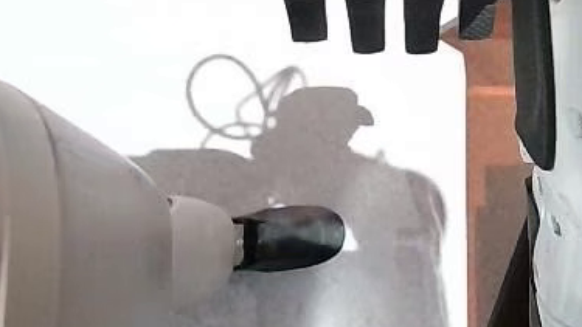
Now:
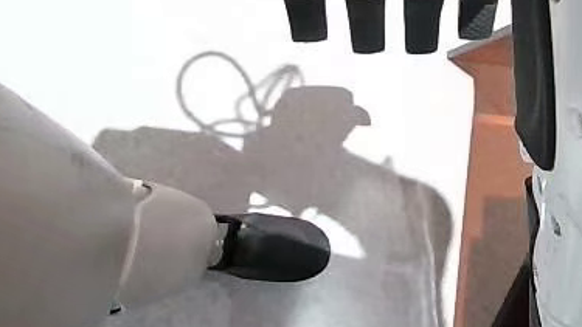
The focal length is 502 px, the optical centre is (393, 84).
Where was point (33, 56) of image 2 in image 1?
[33, 76]
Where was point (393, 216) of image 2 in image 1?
[399, 193]
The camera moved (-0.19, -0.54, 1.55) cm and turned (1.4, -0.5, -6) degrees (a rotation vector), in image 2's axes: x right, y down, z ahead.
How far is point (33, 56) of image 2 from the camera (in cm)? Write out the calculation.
Same point in image 1: (33, 76)
Lens distortion: small
With the camera's turn undone = (33, 76) rotated by (-1.4, 0.5, 6) degrees = (42, 51)
Shift in x = 42 - 33 = 9 px, too small to triangulate
Estimated depth ≈ 50.6 cm
